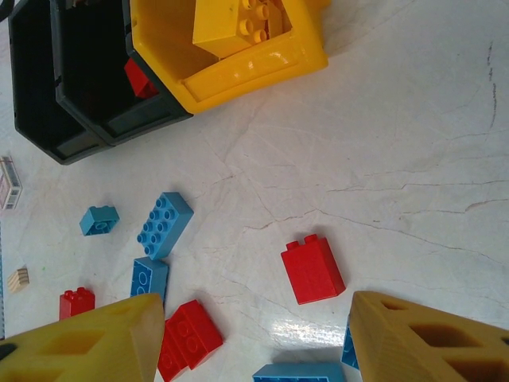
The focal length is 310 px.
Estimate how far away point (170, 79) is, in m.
0.23
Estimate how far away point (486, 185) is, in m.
0.17
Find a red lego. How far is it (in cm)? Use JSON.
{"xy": [310, 263], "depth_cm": 21.3}
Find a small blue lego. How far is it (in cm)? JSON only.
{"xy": [99, 220], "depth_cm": 35.7}
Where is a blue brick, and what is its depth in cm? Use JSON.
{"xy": [149, 272], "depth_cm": 31.6}
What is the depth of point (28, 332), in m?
0.07
